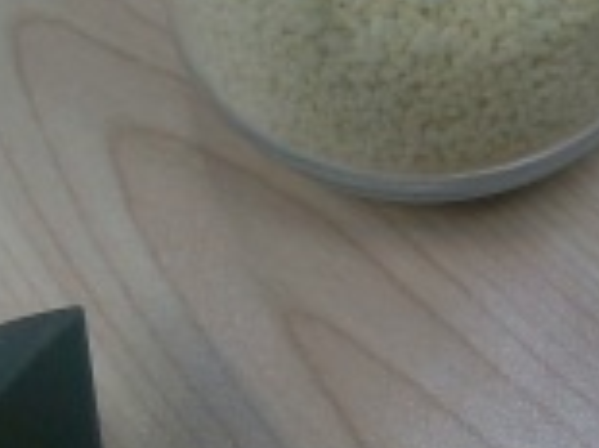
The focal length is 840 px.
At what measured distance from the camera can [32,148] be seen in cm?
13.7

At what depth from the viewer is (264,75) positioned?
104 mm

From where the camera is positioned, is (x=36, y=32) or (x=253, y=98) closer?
(x=253, y=98)

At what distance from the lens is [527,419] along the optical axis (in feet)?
0.343

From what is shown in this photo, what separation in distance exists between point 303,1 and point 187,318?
0.047 meters

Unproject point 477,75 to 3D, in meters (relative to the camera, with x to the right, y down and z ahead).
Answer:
(0.020, -0.017, 0.095)

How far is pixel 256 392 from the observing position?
0.112 m

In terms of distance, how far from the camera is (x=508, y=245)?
0.386 ft

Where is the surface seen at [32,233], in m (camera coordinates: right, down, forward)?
(-0.038, 0.002, 0.129)

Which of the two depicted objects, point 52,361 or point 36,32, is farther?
point 36,32

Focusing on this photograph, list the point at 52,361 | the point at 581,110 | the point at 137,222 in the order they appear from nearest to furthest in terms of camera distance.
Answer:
the point at 52,361
the point at 581,110
the point at 137,222

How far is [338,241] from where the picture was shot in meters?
0.122

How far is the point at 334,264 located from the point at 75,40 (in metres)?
0.061

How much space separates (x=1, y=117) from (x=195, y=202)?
1.40 inches

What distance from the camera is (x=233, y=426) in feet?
0.359

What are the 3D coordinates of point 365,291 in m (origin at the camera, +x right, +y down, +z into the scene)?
(0.009, 0.009, 0.117)

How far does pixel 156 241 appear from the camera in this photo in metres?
0.125

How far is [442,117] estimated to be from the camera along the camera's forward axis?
9.9 centimetres

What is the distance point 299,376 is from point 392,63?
0.043 meters

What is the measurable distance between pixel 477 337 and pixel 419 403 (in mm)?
12

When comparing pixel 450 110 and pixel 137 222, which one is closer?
pixel 450 110

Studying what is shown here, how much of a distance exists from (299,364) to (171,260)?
2.5cm

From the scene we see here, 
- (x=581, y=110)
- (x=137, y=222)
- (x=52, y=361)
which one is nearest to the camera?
(x=52, y=361)
